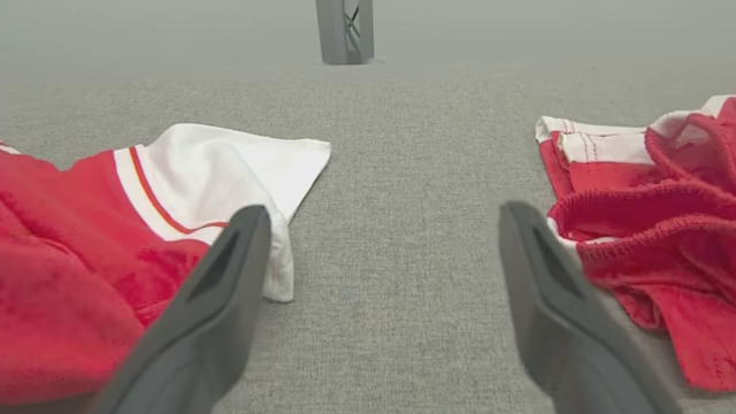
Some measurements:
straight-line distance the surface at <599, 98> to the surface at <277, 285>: 26 centimeters
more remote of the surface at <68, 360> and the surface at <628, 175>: the surface at <628, 175>
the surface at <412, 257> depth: 25 centimeters
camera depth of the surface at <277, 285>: 24 centimeters
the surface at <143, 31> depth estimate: 71 centimeters
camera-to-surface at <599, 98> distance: 38 centimeters
